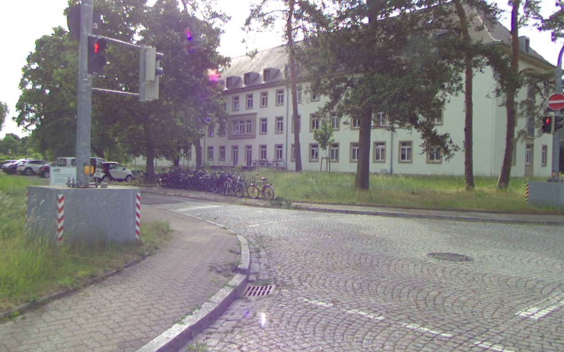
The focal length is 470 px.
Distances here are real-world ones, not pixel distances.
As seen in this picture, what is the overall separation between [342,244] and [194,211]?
280 inches

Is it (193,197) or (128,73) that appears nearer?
(193,197)

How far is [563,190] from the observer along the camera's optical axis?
719 inches

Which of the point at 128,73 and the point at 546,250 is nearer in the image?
the point at 546,250

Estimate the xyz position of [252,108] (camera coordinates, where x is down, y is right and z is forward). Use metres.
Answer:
(-8.91, -4.21, 64.43)

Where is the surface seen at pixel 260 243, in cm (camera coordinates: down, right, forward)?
(125, -42, 903)

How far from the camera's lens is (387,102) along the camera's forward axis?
16620 mm

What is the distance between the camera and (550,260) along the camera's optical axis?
8.24 meters

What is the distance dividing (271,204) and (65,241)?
1199 centimetres

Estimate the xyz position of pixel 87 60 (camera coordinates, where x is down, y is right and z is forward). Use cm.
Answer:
(-181, -316, 722)

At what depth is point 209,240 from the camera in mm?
8837

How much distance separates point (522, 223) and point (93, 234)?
1190 centimetres

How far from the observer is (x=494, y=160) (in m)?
43.1

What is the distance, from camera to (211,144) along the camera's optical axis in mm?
70866

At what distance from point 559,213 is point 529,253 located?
9829 millimetres

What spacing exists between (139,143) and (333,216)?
18.3 m

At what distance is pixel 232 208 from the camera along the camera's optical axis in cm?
1562

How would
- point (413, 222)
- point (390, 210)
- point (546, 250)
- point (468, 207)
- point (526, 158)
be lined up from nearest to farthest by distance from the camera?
point (546, 250), point (413, 222), point (390, 210), point (468, 207), point (526, 158)

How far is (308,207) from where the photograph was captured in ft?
56.2

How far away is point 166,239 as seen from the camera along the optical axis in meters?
8.58

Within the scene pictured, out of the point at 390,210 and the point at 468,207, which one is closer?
the point at 390,210

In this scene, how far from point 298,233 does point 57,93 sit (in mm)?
41986

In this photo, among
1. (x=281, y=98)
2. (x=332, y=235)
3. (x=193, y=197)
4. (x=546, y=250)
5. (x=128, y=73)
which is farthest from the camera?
(x=281, y=98)
